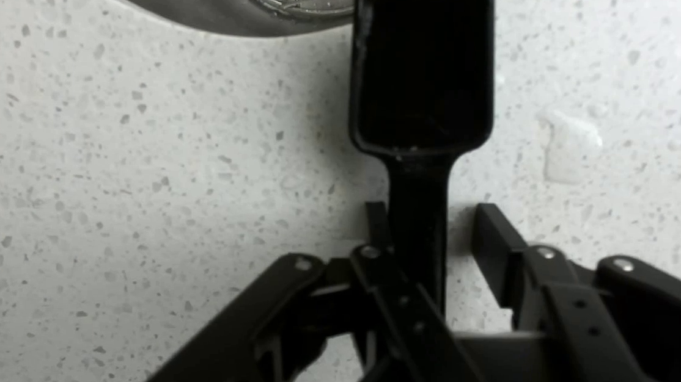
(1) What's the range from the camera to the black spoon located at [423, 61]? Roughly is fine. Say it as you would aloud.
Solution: Thirteen centimetres.
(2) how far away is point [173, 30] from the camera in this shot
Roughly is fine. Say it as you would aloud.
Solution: Fifteen centimetres.
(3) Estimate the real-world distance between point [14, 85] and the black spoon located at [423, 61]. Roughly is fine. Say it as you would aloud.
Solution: Fourteen centimetres.
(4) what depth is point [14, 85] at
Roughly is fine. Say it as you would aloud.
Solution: Sixteen centimetres.
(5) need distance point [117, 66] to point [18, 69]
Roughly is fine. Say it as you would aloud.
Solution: Three centimetres.
